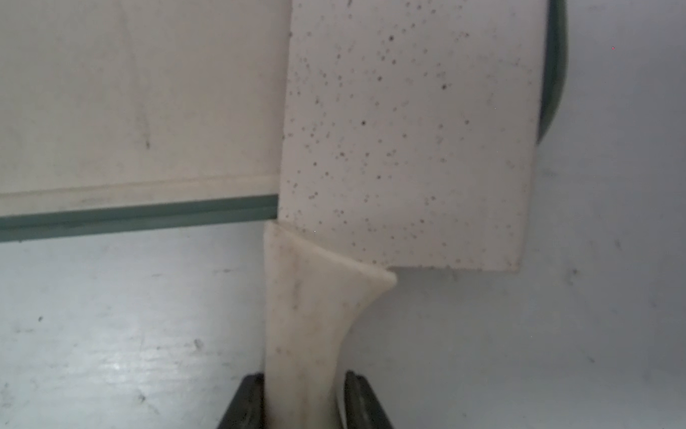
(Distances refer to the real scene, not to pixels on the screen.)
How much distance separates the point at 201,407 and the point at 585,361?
118mm

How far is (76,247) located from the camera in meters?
0.086

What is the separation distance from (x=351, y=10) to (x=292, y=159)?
0.040 meters

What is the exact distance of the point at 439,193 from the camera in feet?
0.313

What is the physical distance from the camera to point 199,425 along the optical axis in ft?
0.322

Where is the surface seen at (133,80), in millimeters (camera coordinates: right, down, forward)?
(-57, -34, 84)

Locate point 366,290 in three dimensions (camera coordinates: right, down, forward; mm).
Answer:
(6, 19, 93)

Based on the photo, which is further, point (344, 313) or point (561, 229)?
point (561, 229)

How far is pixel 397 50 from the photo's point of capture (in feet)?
0.302

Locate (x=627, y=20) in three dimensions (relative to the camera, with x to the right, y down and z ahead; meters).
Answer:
(0.082, -0.053, 0.110)

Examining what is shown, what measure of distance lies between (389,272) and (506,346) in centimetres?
4.6

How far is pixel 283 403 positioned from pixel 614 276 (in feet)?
0.344

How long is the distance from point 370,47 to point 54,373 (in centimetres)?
12.4

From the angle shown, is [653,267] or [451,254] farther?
[653,267]

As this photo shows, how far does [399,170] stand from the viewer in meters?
0.094

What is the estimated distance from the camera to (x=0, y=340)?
0.085m

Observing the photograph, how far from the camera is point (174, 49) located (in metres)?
0.085

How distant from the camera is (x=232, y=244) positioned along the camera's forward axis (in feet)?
0.311

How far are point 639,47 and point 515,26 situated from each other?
4.3cm

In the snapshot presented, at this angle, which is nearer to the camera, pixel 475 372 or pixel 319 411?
pixel 319 411

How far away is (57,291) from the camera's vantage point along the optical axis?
86 mm
